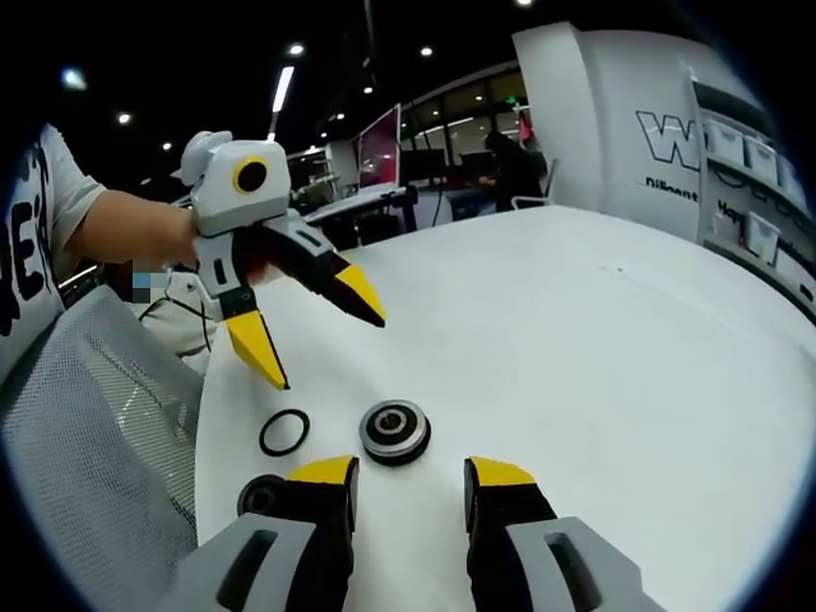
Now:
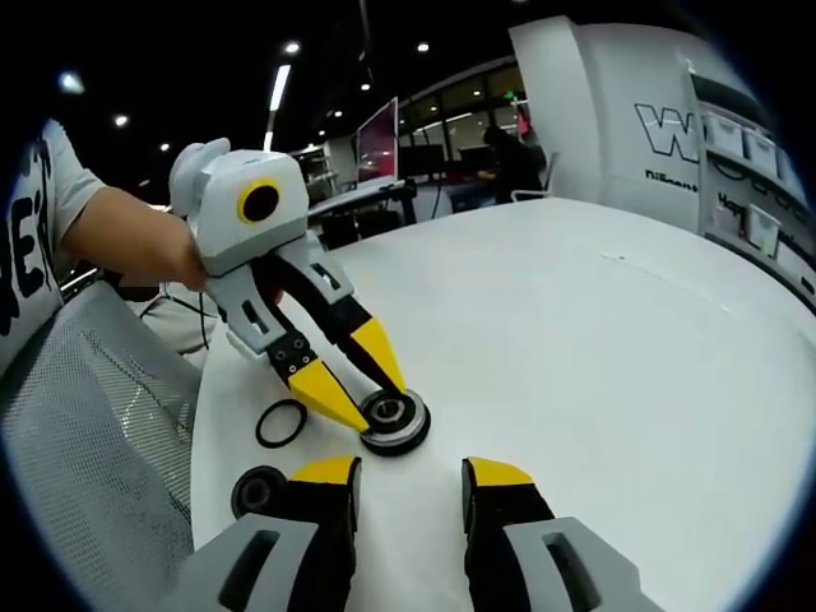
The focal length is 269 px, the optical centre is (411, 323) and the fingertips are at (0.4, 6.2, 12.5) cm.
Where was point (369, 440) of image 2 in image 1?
[371, 450]
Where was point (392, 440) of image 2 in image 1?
[394, 451]
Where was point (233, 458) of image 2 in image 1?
[237, 464]
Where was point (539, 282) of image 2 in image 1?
[539, 293]
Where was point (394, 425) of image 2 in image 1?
[396, 436]
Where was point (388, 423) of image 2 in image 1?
[390, 435]
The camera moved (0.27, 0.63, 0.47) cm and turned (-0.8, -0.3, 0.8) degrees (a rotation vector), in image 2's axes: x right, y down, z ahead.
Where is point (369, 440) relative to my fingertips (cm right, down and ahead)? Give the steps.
In image 1: (371, 450)
Lens distortion: small
Corrected for the turn = (371, 450) rotated by (0.8, 0.3, -0.8) degrees = (374, 446)
Parallax in y = 446 − 440 = 6 px, too small to triangulate
Depth ≈ 14.1 cm
Right of the camera ≈ -2.4 cm
Down from the camera ≈ 6.6 cm
Offset = (right, down, depth) − fingertips = (-2.4, 6.6, 14.1) − (0.4, 6.2, 12.5) = (-2.8, 0.4, 1.6) cm
Between the fingers? no
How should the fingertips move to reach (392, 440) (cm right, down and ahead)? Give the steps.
In image 1: (394, 451)
Lens distortion: small
Corrected for the turn = (394, 451) rotated by (0.8, 0.3, -0.8) degrees = (397, 447)
Parallax in y = 447 − 440 = 7 px, too small to triangulate
Depth ≈ 13.7 cm
Right of the camera ≈ -1.0 cm
Down from the camera ≈ 6.4 cm
Offset = (right, down, depth) − fingertips = (-1.0, 6.4, 13.7) − (0.4, 6.2, 12.5) = (-1.4, 0.2, 1.2) cm
Between the fingers? maybe
